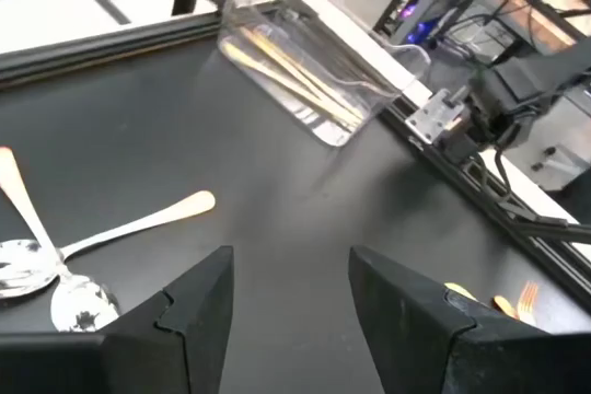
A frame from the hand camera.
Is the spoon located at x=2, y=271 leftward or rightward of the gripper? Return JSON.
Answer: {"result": "left"}
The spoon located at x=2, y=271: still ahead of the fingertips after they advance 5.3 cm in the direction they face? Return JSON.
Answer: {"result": true}
